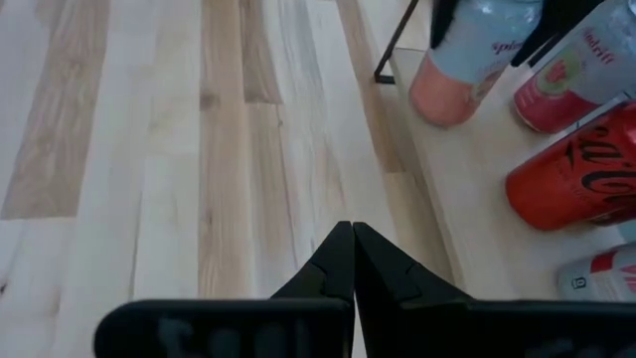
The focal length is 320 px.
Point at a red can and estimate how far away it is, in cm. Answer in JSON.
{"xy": [572, 184], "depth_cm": 23.8}
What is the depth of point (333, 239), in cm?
8.9
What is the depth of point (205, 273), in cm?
24.7
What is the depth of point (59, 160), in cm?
25.8
